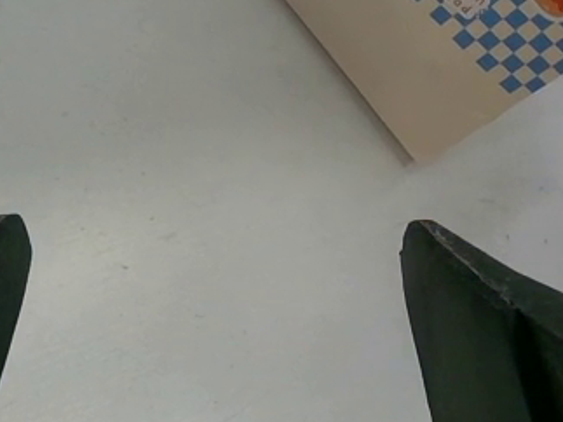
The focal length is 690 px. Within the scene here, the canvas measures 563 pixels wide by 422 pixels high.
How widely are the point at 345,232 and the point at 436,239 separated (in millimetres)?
391

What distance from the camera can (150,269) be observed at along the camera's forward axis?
1.388ft

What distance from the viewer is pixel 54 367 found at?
1.226 ft

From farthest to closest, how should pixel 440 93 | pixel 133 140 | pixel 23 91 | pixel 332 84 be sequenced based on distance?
pixel 332 84 > pixel 440 93 > pixel 133 140 > pixel 23 91

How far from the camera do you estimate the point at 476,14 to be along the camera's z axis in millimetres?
473

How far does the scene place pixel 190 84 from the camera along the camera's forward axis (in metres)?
0.482

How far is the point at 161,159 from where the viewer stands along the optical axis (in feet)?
1.477

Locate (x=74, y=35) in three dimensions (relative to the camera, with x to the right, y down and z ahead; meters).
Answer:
(-0.138, -0.117, 0.441)

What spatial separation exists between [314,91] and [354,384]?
22.5cm

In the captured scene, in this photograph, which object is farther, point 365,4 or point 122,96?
point 365,4

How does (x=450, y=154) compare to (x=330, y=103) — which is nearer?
(x=330, y=103)

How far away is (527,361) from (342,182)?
44.7 cm

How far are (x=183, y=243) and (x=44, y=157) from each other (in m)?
0.103

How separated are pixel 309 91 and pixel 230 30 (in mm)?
79

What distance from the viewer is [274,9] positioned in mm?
551

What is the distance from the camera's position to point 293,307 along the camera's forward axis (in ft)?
1.552

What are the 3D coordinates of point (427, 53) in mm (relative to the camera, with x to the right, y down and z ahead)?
(109, -118, 509)

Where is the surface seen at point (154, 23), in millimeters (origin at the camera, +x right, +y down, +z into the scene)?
(-92, -135, 481)

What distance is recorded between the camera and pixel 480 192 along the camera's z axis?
62.1 centimetres

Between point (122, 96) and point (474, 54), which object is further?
point (474, 54)

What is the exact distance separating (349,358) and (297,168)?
140 millimetres

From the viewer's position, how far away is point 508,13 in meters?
0.461

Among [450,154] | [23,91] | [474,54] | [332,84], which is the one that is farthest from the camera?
[450,154]
